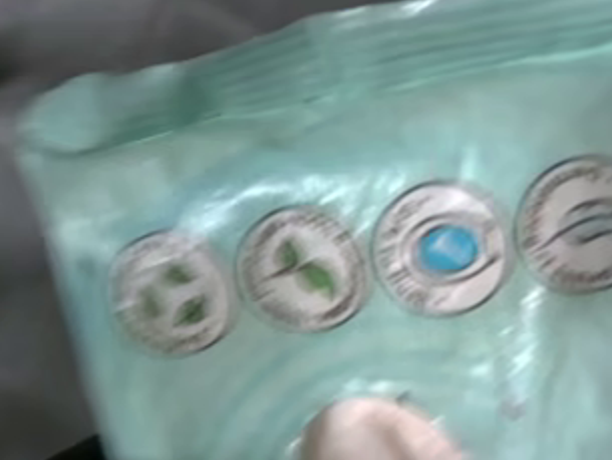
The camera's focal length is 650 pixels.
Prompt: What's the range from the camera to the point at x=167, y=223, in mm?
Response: Approximately 79 millimeters.

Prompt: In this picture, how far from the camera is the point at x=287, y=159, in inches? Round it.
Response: Approximately 3 inches.

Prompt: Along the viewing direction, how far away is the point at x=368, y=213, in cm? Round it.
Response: Approximately 7 centimeters.

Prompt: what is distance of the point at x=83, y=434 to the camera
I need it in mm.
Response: Approximately 111 millimeters.

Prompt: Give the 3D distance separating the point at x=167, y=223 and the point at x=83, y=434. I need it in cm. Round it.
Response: Approximately 5 centimeters.

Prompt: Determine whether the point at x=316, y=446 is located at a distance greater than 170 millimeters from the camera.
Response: No.

